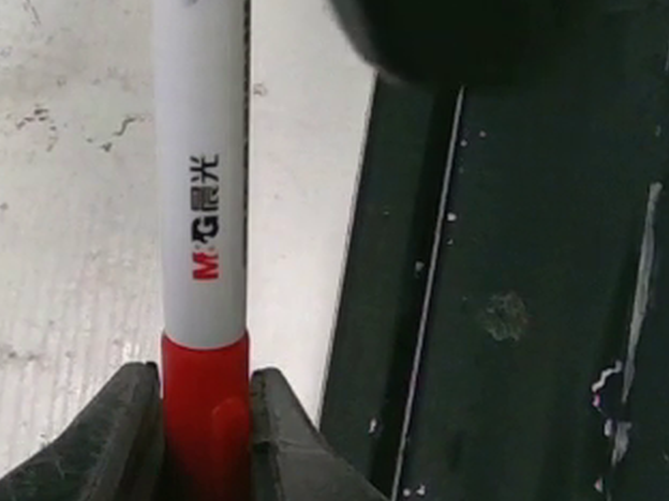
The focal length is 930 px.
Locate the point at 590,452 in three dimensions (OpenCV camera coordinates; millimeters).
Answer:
(78, 62, 291)

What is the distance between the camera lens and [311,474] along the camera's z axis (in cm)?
9.7

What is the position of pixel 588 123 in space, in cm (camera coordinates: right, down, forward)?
(8.1, -4.1, 30.9)

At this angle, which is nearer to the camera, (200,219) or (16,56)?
(200,219)

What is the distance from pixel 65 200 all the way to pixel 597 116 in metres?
0.17

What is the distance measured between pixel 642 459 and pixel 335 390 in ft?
0.31

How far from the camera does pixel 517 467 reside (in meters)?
0.29

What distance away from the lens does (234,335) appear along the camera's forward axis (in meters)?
0.11

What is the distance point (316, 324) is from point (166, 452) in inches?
7.07

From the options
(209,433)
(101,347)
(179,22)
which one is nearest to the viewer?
(179,22)

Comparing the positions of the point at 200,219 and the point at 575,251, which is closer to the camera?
the point at 200,219

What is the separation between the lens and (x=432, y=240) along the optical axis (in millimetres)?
302

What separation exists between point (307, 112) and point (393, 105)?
0.092ft

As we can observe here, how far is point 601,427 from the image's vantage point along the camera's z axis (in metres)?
0.29

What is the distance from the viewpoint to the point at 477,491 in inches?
11.34

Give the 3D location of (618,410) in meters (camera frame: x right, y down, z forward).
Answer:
(0.086, 0.049, 0.293)

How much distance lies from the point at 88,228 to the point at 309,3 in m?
0.10

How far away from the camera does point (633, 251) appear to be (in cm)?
30.3

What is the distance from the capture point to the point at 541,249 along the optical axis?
0.990 ft

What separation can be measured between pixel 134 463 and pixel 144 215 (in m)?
0.20

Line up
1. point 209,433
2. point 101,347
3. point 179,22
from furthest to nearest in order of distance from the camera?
point 101,347
point 209,433
point 179,22

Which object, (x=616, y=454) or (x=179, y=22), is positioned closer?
(x=179, y=22)

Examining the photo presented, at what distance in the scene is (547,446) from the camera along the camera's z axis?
0.29 m
